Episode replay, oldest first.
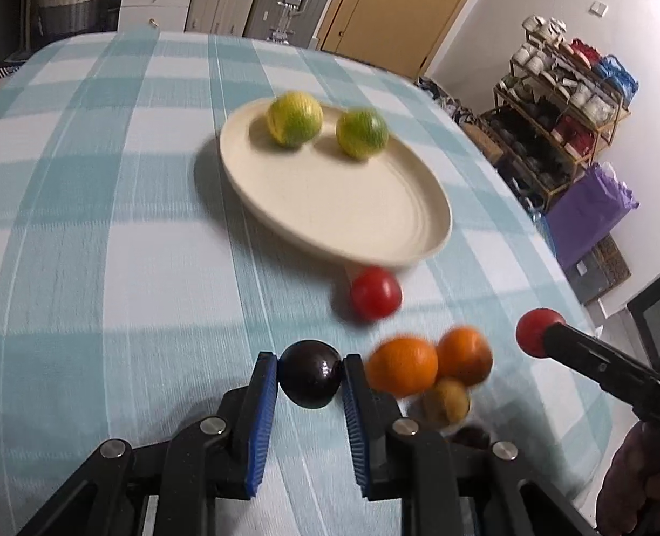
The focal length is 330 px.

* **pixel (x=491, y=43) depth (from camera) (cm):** 209.5
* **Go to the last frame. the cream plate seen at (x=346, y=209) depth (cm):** 29.1
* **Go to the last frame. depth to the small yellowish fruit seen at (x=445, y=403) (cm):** 18.1
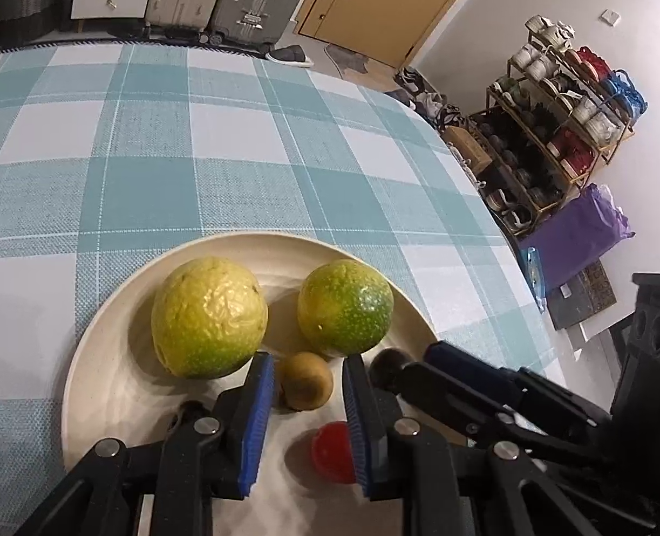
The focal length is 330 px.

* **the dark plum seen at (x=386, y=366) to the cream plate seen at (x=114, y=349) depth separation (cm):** 4.2
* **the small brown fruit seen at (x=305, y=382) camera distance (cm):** 15.5
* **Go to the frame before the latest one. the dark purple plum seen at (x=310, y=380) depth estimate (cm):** 12.4
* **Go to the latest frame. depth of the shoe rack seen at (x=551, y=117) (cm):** 138.1
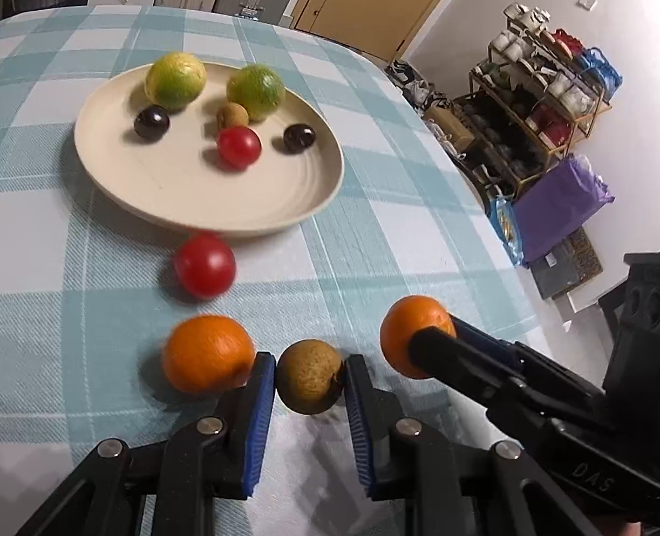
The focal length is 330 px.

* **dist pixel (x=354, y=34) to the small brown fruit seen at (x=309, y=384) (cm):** 316.4
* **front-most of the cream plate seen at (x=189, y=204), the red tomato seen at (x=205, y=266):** red tomato
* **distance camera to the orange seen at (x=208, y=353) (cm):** 13.0
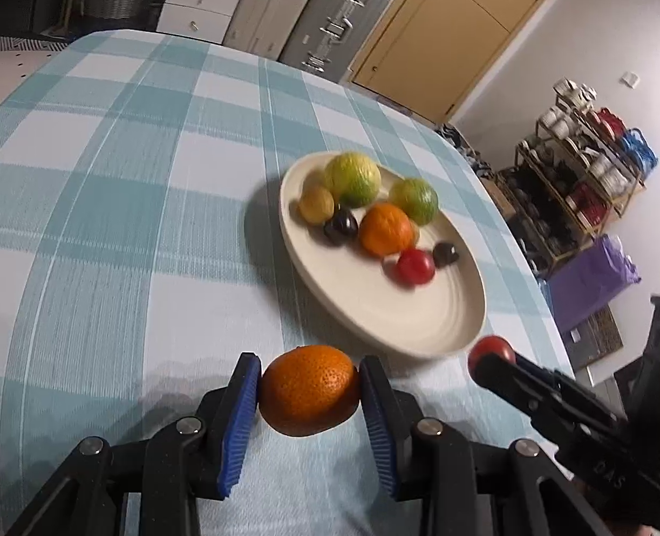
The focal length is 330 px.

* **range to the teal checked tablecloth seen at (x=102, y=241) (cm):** 18.1
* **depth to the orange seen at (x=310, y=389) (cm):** 11.4
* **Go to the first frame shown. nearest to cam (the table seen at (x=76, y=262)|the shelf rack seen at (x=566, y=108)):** table
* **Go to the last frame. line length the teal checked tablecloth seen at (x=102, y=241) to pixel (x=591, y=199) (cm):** 202.2
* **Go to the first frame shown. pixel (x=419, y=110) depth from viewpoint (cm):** 55.9
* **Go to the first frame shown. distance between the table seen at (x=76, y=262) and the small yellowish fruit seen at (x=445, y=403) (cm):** 24.8
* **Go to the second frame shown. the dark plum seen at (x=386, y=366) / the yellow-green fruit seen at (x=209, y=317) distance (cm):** 9.6
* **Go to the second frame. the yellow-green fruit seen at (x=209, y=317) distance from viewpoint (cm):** 12.4
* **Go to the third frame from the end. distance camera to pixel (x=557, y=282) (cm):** 143.6
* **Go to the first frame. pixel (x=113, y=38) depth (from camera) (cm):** 36.5
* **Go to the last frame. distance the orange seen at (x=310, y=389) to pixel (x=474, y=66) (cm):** 339.2
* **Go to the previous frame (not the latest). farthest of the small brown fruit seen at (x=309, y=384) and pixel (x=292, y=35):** pixel (x=292, y=35)
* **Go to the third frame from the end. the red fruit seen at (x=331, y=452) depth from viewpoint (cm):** 14.1
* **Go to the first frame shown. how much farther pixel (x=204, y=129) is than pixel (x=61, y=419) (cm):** 17.5
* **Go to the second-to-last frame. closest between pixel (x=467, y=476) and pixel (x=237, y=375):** pixel (x=467, y=476)
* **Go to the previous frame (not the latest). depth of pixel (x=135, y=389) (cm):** 13.9
